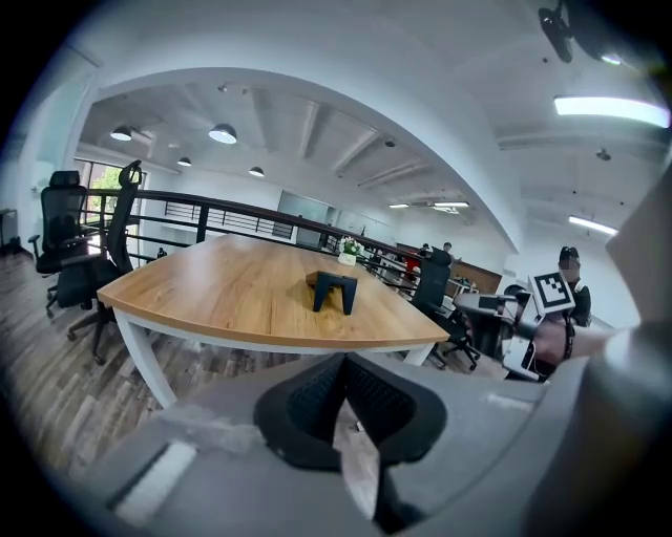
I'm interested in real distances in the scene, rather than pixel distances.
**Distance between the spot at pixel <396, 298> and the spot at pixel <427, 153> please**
1.757 m

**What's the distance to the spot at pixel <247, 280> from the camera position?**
0.445 m

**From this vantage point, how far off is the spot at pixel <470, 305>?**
0.190 m

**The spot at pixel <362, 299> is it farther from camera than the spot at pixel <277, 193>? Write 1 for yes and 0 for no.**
0

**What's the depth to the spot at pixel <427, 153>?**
1.399 m

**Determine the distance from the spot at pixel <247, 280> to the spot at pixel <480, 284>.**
5.342 m

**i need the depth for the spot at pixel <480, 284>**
3.604 m

